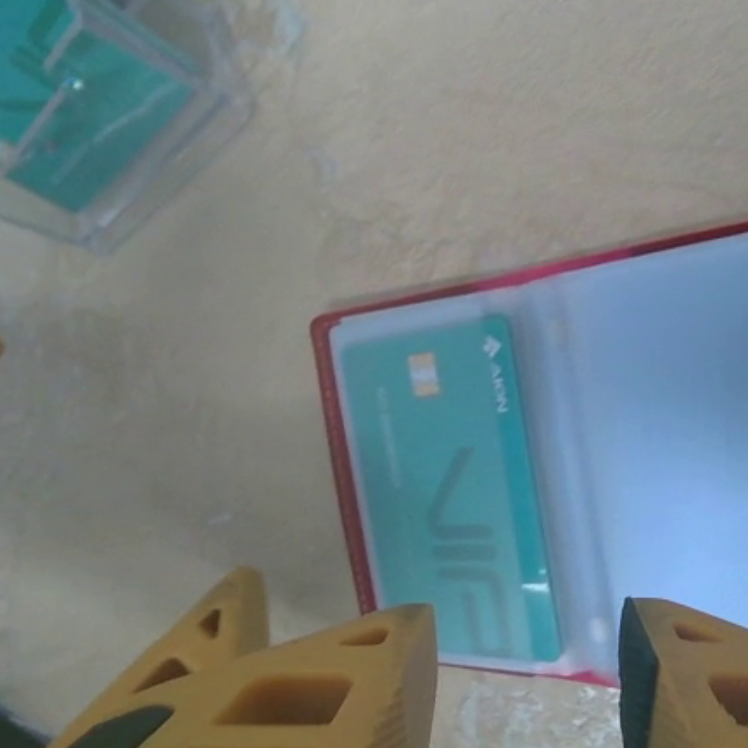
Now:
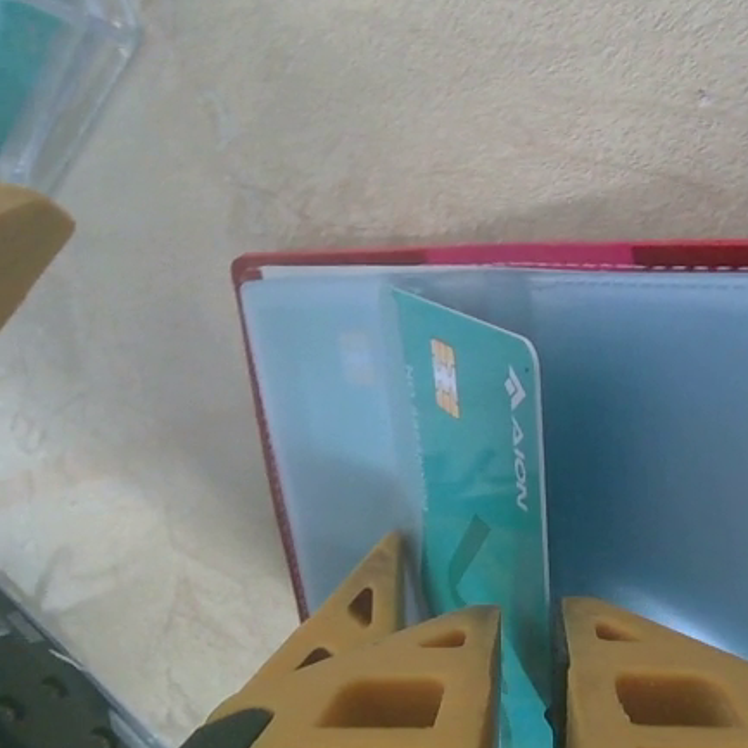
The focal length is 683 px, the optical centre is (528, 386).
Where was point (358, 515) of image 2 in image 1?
[435, 468]
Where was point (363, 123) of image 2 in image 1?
[459, 166]
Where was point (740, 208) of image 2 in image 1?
[742, 204]
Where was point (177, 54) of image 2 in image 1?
[289, 123]
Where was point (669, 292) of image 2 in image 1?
[699, 257]
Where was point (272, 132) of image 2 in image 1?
[374, 177]
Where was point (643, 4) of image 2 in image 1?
[676, 85]
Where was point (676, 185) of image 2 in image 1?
[699, 193]
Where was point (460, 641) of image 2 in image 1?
on the gripper
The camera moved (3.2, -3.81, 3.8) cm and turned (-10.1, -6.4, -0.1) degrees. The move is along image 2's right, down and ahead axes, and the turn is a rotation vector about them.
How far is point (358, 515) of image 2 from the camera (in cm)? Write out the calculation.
Same point in image 1: (435, 468)
Lens distortion: small
Without the rotation = (435, 468) rotated by (10.1, 6.4, 0.1) degrees = (512, 347)
Disparity in y = 347 - 515 = -168 px
Pixels from centre = 347 - 386 = -39 px
Depth = (focal length · move down - pixels from centre · move ahead) / disparity = (683 · (-3.81) - (-39) · 3.8) / (-168) = (-2602.23 - (-148.2)) / (-168) = -2454.03 / (-168) = 14.6 cm
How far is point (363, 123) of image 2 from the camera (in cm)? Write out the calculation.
Same point in image 1: (459, 166)
Lens distortion: small
Without the rotation = (459, 166) rotated by (10.1, 6.4, 0.1) degrees = (534, 25)
Disparity in x = 534 - 363 = 171 px
Pixels from centre = 534 - 528 = 6 px
Depth = (focal length · move right - pixels from centre · move ahead) / disparity = (683 · 3.2 - 6 · 3.8) / 171 = (2185.6 - 22.8) / 171 = 2162.8 / 171 = 12.6 cm
